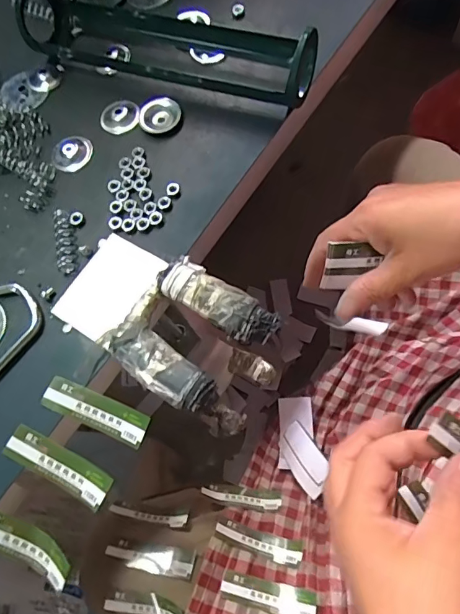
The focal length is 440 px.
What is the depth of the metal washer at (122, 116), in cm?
36.8
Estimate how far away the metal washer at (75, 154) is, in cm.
35.8
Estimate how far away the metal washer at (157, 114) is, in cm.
35.8
